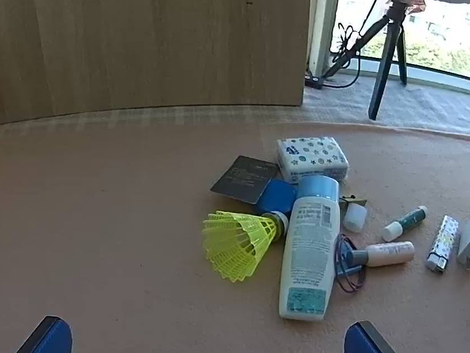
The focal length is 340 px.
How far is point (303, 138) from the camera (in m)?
0.385
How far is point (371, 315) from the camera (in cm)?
27.1
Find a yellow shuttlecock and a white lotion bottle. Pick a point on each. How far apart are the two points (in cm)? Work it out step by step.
Yellow shuttlecock: at (235, 239), depth ~ 29.0 cm
White lotion bottle: at (306, 274), depth ~ 27.3 cm
Gap in the image plane ~ 6.5 cm
Depth gap = 29.0 - 27.3 = 1.7 cm
Total distance = sqrt(gap in the image plane**2 + depth gap**2) = sqrt(6.5**2 + 1.7**2) = 6.7 cm
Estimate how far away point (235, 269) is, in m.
0.293
